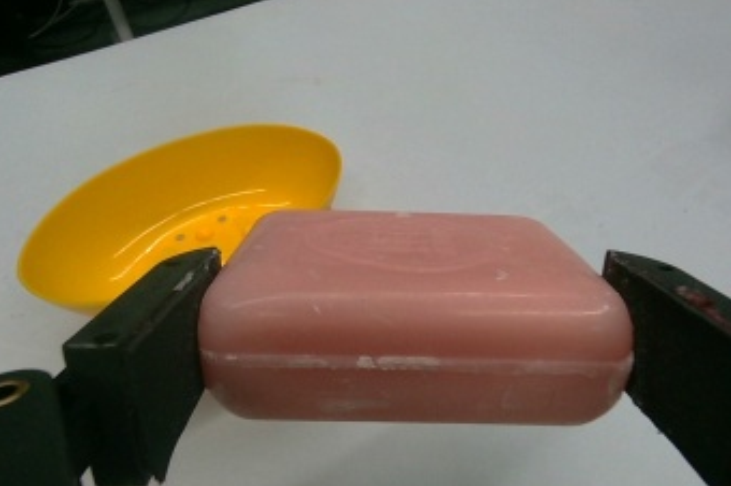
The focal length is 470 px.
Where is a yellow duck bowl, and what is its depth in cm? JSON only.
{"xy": [177, 201], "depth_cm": 21.0}
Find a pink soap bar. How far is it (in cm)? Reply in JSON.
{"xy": [388, 317], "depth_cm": 7.5}
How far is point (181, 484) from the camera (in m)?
0.175
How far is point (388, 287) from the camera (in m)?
0.079
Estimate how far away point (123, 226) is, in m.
0.200
